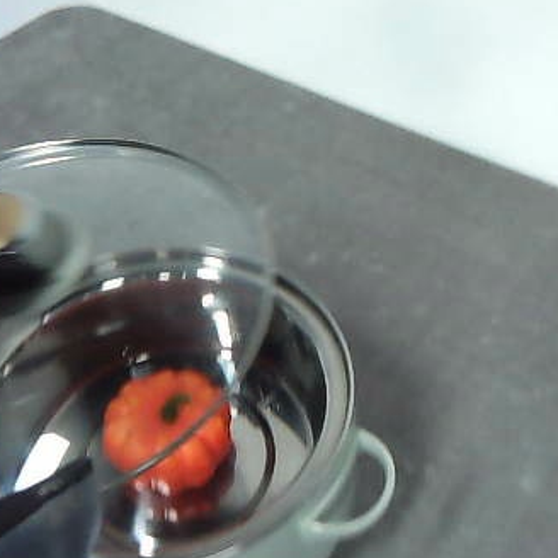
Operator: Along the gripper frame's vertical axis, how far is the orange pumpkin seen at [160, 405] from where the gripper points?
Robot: 14.6 cm down.
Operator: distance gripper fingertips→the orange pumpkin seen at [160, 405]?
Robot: Approximately 37.4 cm.
